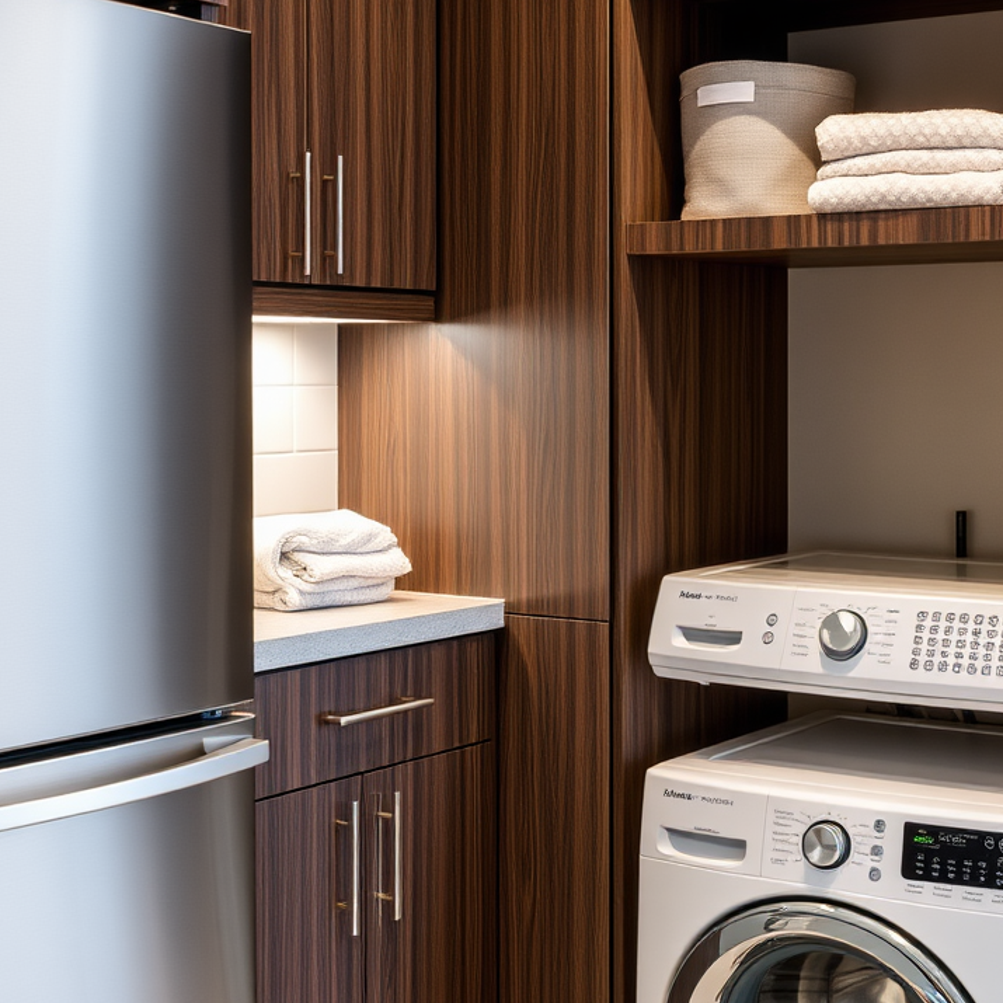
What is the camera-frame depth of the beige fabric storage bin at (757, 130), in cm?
277.7
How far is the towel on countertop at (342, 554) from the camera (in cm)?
282.2
